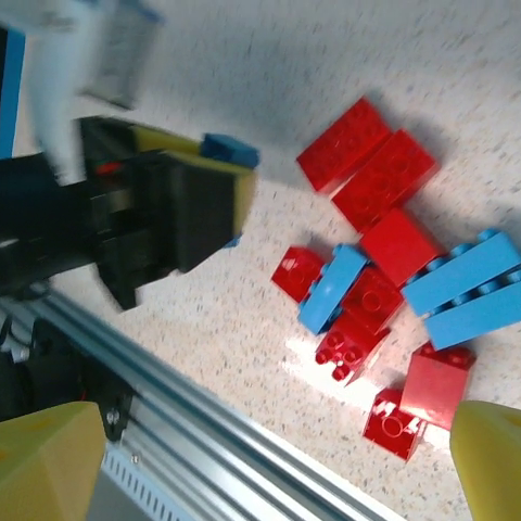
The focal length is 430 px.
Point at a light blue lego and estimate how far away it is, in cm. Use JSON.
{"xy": [500, 306], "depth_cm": 22.4}
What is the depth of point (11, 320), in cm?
60.3
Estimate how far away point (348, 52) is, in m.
0.30
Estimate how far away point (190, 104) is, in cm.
39.1
